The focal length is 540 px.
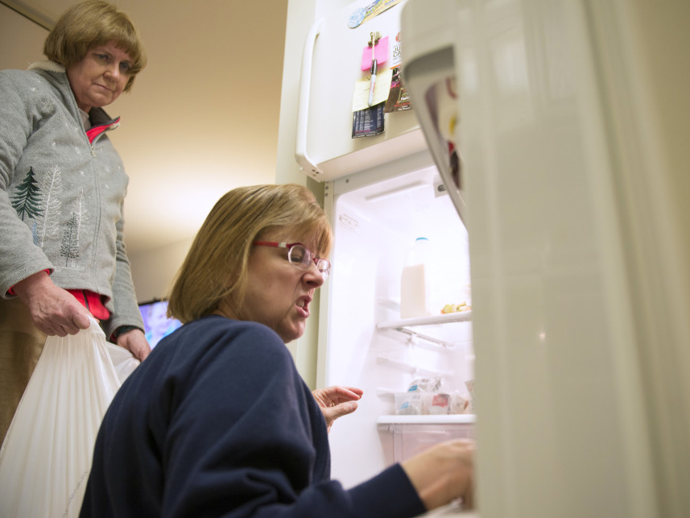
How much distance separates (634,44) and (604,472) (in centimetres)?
25

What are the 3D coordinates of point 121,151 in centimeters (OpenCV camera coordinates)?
(-161, -77, 392)

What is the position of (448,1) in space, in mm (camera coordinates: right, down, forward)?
(72, -181, 379)

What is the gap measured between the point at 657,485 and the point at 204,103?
3435 millimetres

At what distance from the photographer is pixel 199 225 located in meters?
5.10

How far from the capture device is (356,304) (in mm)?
1528

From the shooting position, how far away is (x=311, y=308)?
148 cm

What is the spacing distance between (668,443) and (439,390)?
1.37m

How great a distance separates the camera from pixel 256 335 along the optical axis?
0.55 m

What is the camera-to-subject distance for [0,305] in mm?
1052

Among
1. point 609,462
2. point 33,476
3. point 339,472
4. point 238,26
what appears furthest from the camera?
point 238,26

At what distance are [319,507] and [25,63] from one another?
3.30 metres

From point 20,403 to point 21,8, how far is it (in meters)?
2.34

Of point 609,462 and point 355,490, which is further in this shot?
point 355,490

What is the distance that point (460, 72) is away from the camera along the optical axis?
14.2 inches

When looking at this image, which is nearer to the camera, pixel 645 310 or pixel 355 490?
pixel 645 310

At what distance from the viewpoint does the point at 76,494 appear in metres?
0.93

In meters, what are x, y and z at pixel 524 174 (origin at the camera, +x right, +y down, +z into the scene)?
(0.11, -0.05, 0.33)

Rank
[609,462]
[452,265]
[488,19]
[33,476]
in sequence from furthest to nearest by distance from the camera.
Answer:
1. [452,265]
2. [33,476]
3. [488,19]
4. [609,462]

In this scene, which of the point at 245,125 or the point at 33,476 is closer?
the point at 33,476

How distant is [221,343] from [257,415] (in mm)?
104

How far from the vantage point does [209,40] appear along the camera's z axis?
2825 mm

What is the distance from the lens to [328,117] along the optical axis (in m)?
1.41
